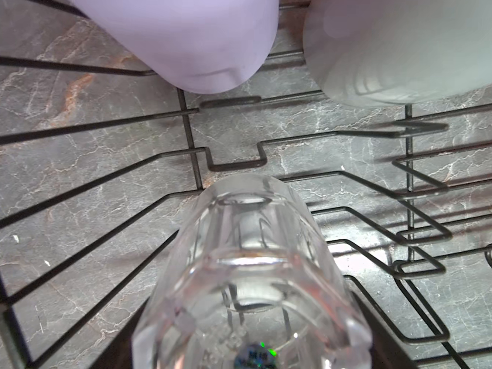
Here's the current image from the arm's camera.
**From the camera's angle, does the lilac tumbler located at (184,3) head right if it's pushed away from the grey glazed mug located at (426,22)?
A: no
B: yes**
A: no

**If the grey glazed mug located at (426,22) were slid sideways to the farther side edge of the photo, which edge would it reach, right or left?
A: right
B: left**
B: left

